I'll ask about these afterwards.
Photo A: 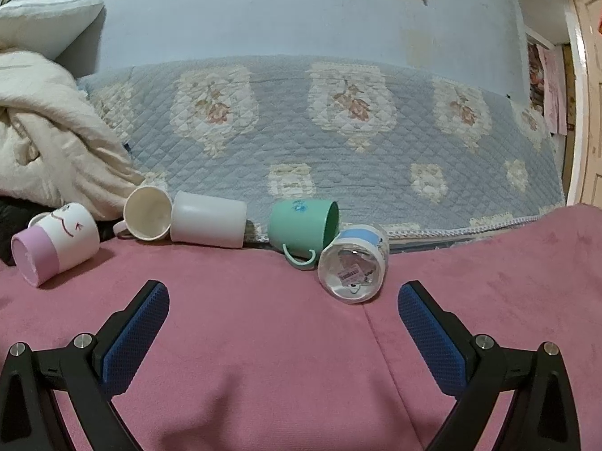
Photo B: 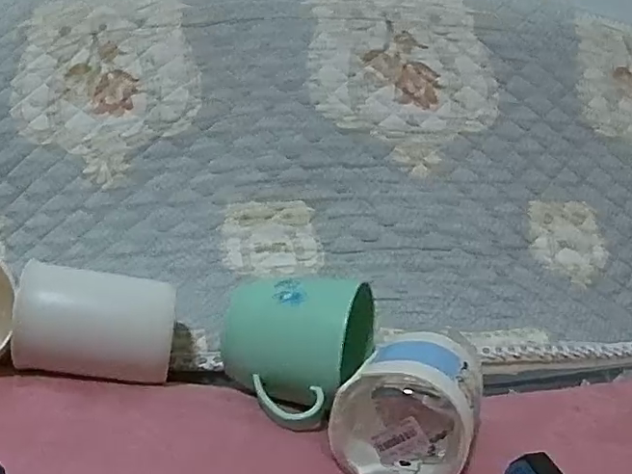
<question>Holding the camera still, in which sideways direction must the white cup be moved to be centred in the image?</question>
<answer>right</answer>
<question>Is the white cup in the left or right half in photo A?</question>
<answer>left</answer>
